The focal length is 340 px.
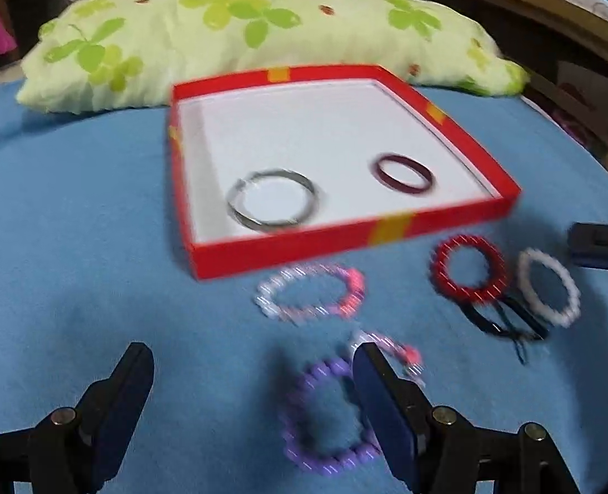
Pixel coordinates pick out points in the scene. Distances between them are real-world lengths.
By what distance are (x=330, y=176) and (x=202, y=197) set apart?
101 mm

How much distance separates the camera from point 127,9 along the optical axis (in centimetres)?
32.7

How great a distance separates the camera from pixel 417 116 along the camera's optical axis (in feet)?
1.174

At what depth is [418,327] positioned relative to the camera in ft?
0.619

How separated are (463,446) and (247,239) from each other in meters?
0.148

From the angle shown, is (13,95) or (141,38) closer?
(141,38)

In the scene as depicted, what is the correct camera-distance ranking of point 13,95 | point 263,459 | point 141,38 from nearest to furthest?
point 263,459 → point 141,38 → point 13,95

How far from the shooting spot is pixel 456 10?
0.846 metres

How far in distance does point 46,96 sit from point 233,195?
29.4 cm

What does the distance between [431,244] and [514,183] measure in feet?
0.353

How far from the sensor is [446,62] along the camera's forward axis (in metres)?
0.423

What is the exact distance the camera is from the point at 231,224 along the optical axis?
22.8cm

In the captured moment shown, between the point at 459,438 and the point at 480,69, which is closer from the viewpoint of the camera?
the point at 459,438

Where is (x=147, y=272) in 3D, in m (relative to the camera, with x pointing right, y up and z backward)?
(-0.098, -0.016, -0.199)

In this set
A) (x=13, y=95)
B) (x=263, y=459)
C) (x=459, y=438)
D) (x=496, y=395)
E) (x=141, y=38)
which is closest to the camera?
(x=459, y=438)

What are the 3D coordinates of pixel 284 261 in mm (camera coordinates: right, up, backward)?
(-12, -9, -207)

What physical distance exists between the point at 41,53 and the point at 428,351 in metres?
0.521

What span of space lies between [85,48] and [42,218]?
9.19 inches

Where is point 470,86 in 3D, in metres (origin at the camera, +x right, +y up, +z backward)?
(0.276, 0.255, -0.460)

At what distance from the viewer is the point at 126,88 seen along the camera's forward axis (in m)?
0.332

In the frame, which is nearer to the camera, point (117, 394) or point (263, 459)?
point (117, 394)

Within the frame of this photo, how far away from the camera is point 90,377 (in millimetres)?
148

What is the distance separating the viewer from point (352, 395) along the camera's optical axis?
161mm
